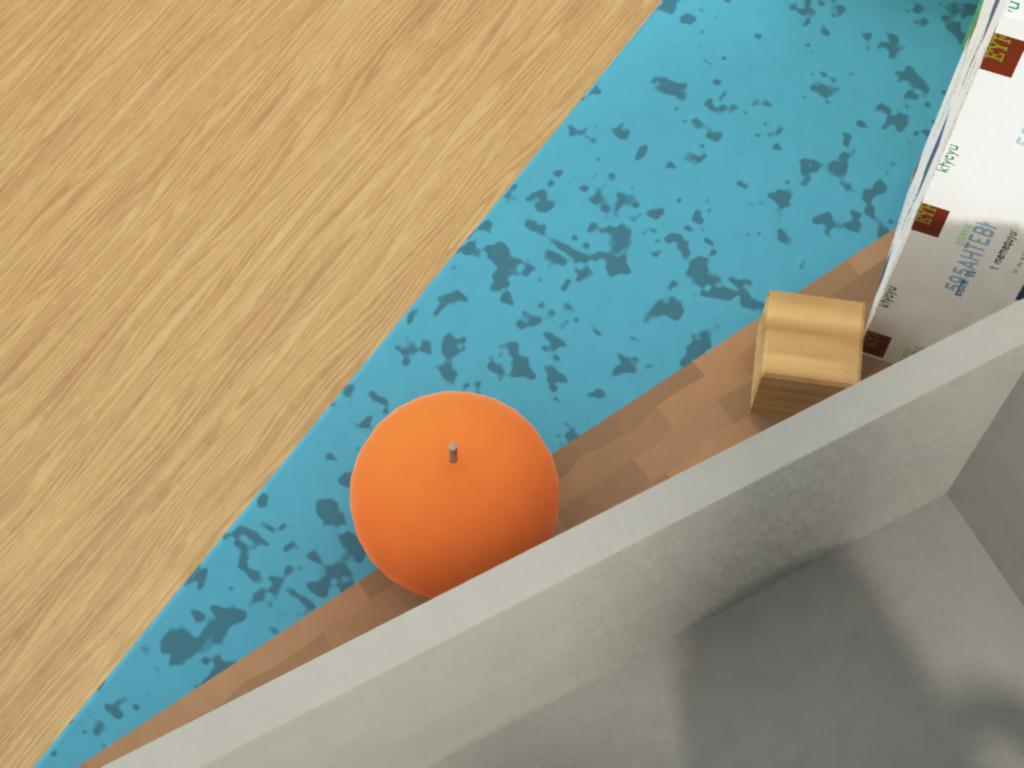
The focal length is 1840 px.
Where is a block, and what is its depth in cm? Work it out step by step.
Pixel: (805, 352)
Endpoints: (755, 351), (861, 362)
Span in the image = sqrt((861 - 755)^2 + (362 - 351)^2) = 107 px
Actual span ≈ 3.3 cm
Distance = focal length * actual span / span in the image = 1840 * 3.3 / 107 = 56.7 cm
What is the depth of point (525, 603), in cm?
44.5
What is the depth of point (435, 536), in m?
0.52
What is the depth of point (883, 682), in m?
0.55
